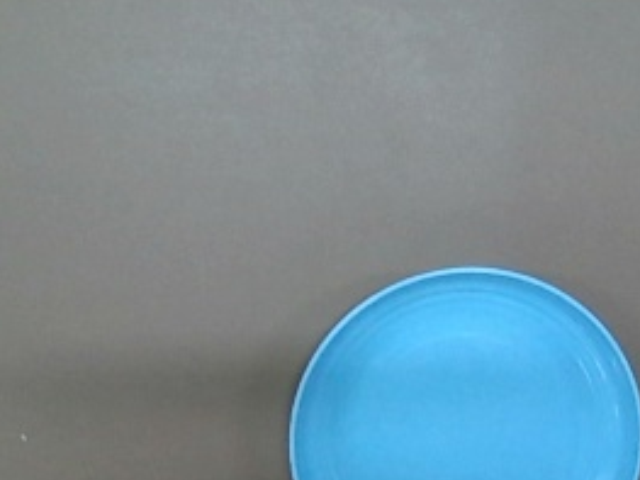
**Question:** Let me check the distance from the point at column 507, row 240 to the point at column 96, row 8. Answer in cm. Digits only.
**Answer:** 25.5

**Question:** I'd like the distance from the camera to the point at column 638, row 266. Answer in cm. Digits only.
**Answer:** 52.9

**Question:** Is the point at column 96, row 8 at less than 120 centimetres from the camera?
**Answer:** yes

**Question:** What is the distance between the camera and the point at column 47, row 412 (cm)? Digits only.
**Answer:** 53.6

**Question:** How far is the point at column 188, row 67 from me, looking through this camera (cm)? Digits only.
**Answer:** 52.7

